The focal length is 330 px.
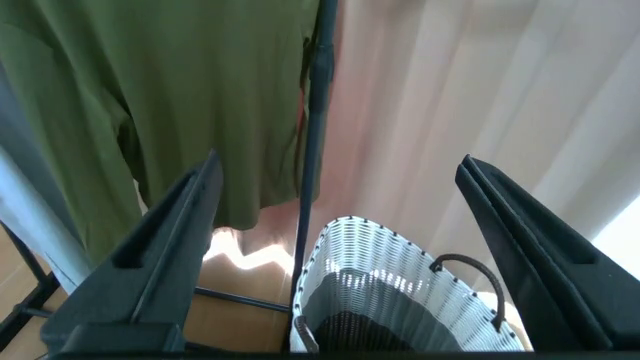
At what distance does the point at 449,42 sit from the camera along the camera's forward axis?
0.622m

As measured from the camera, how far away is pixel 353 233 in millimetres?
673

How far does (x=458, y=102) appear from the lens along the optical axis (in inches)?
27.61

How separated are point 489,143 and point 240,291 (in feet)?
2.618

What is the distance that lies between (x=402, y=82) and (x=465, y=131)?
0.198 metres

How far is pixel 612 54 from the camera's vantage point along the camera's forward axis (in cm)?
60.2

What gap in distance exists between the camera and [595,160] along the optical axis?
73.0 centimetres

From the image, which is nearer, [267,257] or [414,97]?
[414,97]

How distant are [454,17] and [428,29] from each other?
0.048 m

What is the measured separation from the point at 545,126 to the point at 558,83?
98mm

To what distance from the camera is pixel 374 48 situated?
2.091ft

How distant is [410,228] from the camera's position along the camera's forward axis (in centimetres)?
96.5

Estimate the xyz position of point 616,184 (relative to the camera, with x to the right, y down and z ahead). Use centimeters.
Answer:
(69.8, 0.7, 74.6)

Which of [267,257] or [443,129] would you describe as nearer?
[443,129]

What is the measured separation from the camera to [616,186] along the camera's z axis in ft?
2.455

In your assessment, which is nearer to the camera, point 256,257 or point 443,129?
point 443,129

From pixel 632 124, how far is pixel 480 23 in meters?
0.396

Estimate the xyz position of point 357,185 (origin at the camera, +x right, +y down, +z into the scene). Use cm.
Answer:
(11.1, 1.2, 88.0)

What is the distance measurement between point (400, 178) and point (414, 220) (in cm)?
16.5

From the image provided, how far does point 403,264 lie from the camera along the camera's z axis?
2.116ft

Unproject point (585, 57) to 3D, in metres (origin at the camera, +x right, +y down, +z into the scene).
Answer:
(0.516, -0.237, 0.614)
